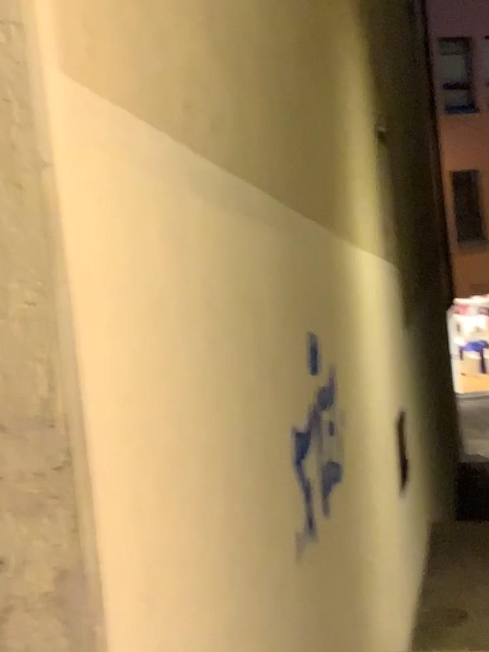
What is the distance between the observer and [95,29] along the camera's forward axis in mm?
1831

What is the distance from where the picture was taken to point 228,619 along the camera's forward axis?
8.22 feet

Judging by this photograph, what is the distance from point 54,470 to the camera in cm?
178

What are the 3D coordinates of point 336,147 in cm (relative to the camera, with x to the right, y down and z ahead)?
(40, -78, 467)

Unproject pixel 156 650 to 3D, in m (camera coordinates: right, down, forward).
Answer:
(-0.15, 0.58, 2.02)

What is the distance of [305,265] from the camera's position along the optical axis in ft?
12.2

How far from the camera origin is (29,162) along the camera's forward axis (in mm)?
1708

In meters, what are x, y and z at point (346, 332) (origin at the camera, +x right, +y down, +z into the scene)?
(0.42, 0.02, 4.45)

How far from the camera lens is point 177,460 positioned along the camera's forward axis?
2.21 metres

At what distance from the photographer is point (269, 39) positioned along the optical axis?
11.1 ft

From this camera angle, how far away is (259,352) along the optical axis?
9.83 ft

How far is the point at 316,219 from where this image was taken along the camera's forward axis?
4.03 m

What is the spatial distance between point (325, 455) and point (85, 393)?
2.13 meters
